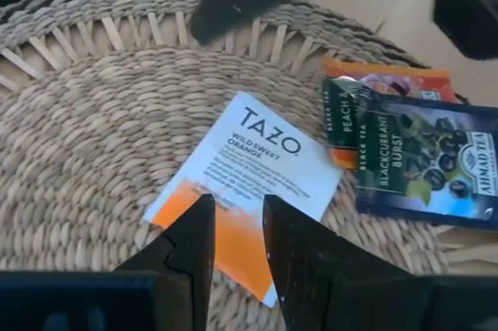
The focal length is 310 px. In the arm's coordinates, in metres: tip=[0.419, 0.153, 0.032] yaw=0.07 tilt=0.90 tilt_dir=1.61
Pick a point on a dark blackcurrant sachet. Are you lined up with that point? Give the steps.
Dark blackcurrant sachet: pixel (426, 156)
Spot straight below the gripper: (226, 239)
Error right in the image ~ 0.099 m
Error up in the image ~ 0.040 m
Image right, in the arm's axes = (cos(yaw), sin(yaw)) = (cos(0.07), sin(0.07)) = (0.998, 0.070)
Image up, in the arm's axes = (-sin(yaw), cos(yaw)) = (-0.070, 0.998)
Move = error right * image right + error up * image up = 0.099 * (0.998, 0.070) + 0.040 * (-0.070, 0.998) = (0.096, 0.047) m
New position = tip + move = (0.419, 0.153) + (0.096, 0.047) = (0.515, 0.200) m
Length of the move = sqrt(0.096**2 + 0.047**2) = 0.107 m
Lined up (within 0.02 m)? 0.107 >= 0.02, so no
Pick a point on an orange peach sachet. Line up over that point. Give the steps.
Orange peach sachet: pixel (342, 117)
Spot straight below the gripper: (226, 239)
Error right in the image ~ 0.062 m
Error up in the image ~ 0.063 m
Image right, in the arm's axes = (cos(yaw), sin(yaw)) = (cos(0.07), sin(0.07)) = (0.998, 0.070)
Image up, in the arm's axes = (-sin(yaw), cos(yaw)) = (-0.070, 0.998)
Move = error right * image right + error up * image up = 0.062 * (0.998, 0.070) + 0.063 * (-0.070, 0.998) = (0.057, 0.067) m
New position = tip + move = (0.419, 0.153) + (0.057, 0.067) = (0.476, 0.220) m
Length of the move = sqrt(0.057**2 + 0.067**2) = 0.088 m
Lined up to begin with (within 0.02 m)? 0.088 >= 0.02, so no
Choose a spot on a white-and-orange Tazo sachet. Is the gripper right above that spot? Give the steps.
White-and-orange Tazo sachet: pixel (249, 184)
Spot straight below the gripper: (226, 239)
Error right in the image ~ 0.012 m
Error up in the image ~ 0.025 m
Image right, in the arm's axes = (cos(yaw), sin(yaw)) = (cos(0.07), sin(0.07)) = (0.998, 0.070)
Image up, in the arm's axes = (-sin(yaw), cos(yaw)) = (-0.070, 0.998)
Move = error right * image right + error up * image up = 0.012 * (0.998, 0.070) + 0.025 * (-0.070, 0.998) = (0.010, 0.026) m
New position = tip + move = (0.419, 0.153) + (0.010, 0.026) = (0.429, 0.179) m
Length of the move = sqrt(0.010**2 + 0.026**2) = 0.028 m
Lined up (within 0.02 m)? 0.028 >= 0.02, so no
